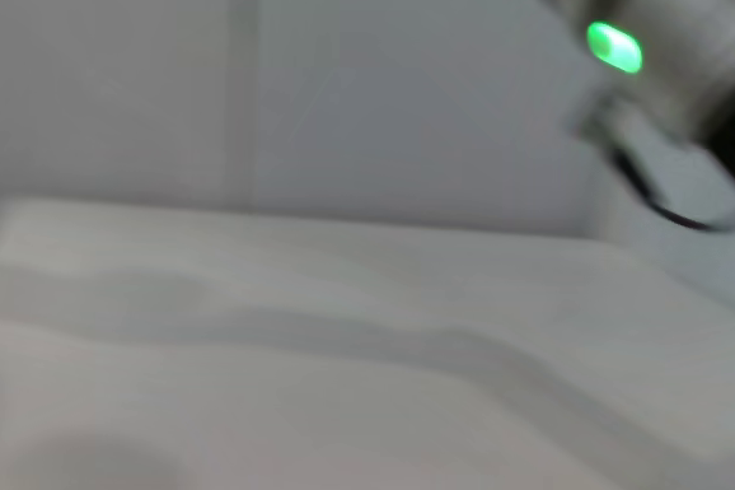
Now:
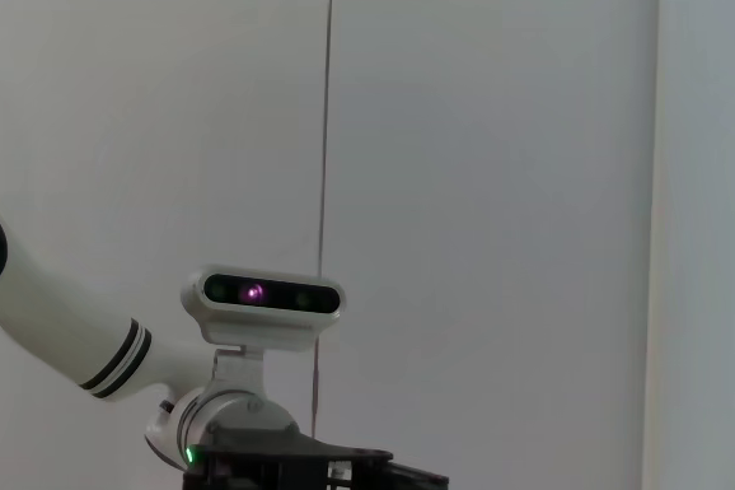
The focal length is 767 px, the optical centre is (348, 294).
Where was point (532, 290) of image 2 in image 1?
out of view
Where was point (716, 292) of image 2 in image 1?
out of view
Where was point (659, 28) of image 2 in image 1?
out of view
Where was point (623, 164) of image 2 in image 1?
out of view
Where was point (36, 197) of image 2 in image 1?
out of view
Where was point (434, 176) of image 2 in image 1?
out of view
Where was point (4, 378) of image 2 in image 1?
out of view
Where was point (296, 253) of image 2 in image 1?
out of view
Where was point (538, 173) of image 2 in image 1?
out of view
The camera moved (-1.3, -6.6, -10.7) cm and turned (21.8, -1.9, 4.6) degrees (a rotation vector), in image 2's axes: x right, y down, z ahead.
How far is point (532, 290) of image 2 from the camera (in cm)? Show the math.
Match in image 1: out of view, so can't triangulate
Depth ~ 85.8 cm
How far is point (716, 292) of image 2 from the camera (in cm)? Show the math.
Match in image 1: out of view, so can't triangulate
Depth ~ 79.5 cm
